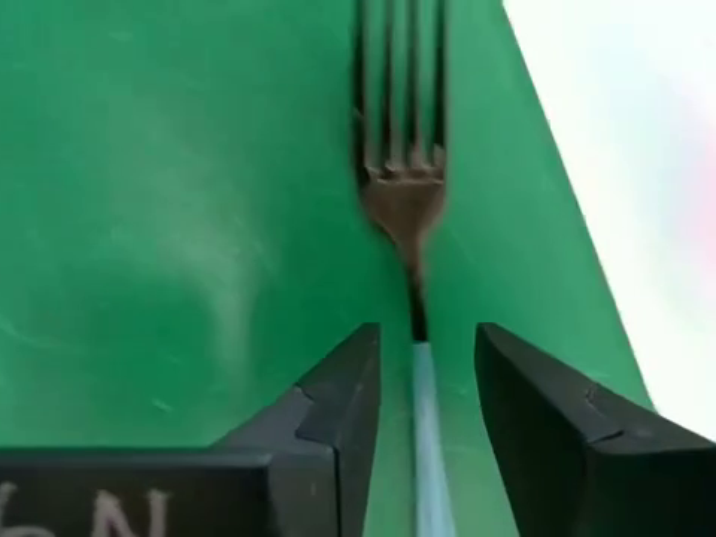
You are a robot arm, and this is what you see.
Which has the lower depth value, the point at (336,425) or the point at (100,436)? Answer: The point at (336,425) is closer to the camera.
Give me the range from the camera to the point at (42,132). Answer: It's roughly 0.112 m from the lens.
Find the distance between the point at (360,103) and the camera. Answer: 0.117 m from the camera.
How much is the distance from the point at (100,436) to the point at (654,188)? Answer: Roughly 0.151 m in a straight line.
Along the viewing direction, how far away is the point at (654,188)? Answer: Estimated at 0.123 m.
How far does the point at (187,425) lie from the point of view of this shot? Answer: 0.119 m, roughly.
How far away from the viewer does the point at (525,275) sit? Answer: 0.123 m from the camera.
